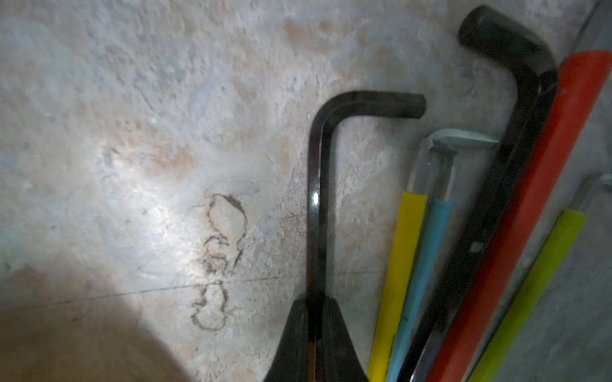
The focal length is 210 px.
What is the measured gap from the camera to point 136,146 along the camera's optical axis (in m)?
0.070

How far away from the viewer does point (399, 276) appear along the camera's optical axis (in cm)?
9.2

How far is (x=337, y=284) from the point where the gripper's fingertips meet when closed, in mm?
16

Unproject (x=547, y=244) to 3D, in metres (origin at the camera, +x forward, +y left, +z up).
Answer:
(0.109, -0.121, -0.027)

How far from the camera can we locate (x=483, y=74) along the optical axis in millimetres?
84

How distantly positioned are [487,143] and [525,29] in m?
0.039

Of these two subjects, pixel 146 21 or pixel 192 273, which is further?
pixel 192 273

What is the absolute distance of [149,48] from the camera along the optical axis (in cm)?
6.5

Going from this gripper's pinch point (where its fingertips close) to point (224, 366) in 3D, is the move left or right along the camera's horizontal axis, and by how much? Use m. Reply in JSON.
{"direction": "left", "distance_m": 0.039}

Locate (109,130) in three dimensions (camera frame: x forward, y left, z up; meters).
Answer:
(0.068, 0.064, 0.018)

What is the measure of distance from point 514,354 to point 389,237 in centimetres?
12.0

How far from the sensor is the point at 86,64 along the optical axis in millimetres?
63

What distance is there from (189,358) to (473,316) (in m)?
0.129

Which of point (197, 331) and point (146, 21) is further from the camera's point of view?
point (197, 331)

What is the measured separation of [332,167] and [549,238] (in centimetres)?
12.1

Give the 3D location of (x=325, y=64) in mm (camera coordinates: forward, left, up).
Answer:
(74, -6, 40)

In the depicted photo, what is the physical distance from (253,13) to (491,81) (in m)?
0.092

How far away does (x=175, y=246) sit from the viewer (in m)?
0.080

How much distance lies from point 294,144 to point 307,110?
0.040 ft

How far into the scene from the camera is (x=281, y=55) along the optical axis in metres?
0.071

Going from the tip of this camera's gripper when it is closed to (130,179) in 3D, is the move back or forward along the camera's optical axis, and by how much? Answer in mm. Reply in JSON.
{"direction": "back", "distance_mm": 23}

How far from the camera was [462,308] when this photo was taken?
104 mm

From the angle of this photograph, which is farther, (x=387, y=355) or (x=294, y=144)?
(x=387, y=355)

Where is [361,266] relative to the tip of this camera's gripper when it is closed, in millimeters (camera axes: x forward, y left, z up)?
(1, -23, 19)

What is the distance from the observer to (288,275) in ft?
0.297
